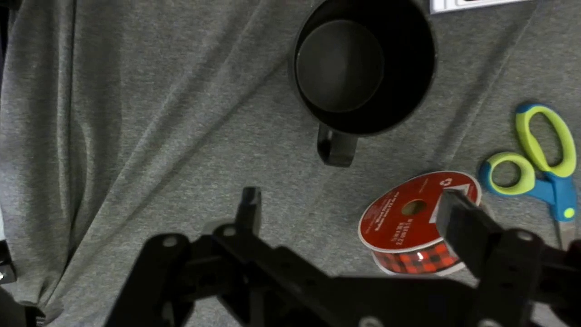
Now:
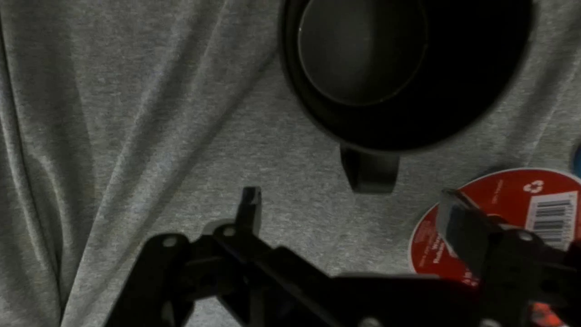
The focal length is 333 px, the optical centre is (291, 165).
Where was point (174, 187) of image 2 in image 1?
[184, 161]
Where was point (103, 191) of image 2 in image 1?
[126, 158]
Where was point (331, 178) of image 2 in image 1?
[307, 167]
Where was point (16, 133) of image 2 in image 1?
[68, 102]
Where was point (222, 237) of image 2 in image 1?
on the gripper
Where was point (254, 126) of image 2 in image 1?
[254, 120]
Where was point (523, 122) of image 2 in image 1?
[445, 140]
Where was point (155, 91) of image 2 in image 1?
[183, 84]
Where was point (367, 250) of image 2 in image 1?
[328, 226]
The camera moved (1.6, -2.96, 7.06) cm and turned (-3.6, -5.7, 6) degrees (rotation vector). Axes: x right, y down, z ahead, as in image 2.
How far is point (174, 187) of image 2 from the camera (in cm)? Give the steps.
In image 1: (184, 161)
Lens distortion: small
With the camera's turn undone = (184, 161) rotated by (3.6, 5.7, -6) degrees = (218, 150)
Disparity in x = 218 - 174 = 44 px
Pixels from centre = 218 - 291 = -73 px
Depth = (focal length * move right - pixels from centre * move ahead) / disparity = (333 * 1.6 - (-73) * 7.06) / 44 = (532.8 - (-515.38)) / 44 = 1048.18 / 44 = 23.8 cm
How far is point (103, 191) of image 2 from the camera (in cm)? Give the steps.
In image 1: (126, 158)
Lens distortion: small
With the camera's turn undone = (126, 158) rotated by (3.6, 5.7, -6) degrees = (164, 153)
Disparity in x = 164 - 103 = 61 px
Pixels from centre = 164 - 291 = -127 px
Depth = (focal length * move right - pixels from centre * move ahead) / disparity = (333 * 1.6 - (-127) * 7.06) / 61 = (532.8 - (-896.62)) / 61 = 1429.42 / 61 = 23.4 cm
